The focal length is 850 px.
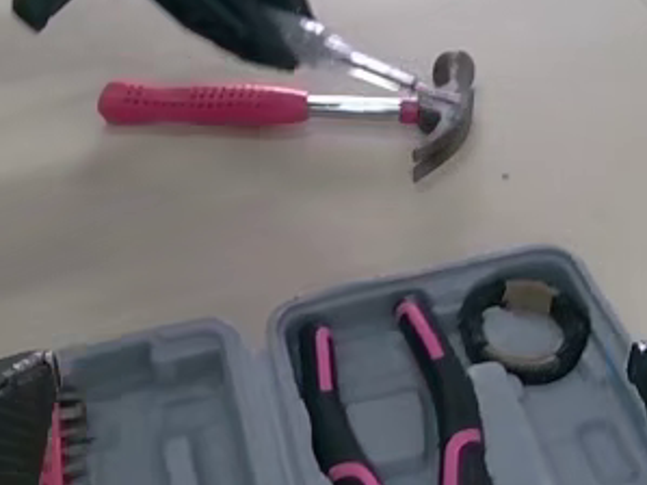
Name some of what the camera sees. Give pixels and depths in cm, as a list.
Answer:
- pink-handled hammer [260, 107]: 40.3 cm

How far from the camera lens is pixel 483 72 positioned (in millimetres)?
444

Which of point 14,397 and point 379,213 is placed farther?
point 379,213

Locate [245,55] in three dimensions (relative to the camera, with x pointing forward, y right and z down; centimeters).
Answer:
(33.7, -3.0, -7.2)

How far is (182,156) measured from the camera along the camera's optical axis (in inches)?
16.13

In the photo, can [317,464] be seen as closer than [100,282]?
Yes

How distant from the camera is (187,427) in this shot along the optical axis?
29.0 cm

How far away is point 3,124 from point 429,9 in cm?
23.9

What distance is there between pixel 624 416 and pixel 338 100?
0.200m

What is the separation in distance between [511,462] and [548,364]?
4.0 centimetres

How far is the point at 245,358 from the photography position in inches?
11.82

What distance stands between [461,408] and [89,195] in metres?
0.207

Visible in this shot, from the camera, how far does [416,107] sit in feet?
1.330

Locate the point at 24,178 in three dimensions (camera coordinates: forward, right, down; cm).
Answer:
(40.7, -14.3, -3.1)

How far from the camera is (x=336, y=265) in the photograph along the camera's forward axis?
35.4 centimetres

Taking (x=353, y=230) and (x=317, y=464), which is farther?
(x=353, y=230)

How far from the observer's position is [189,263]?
0.359 metres

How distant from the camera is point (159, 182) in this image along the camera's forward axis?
398 millimetres
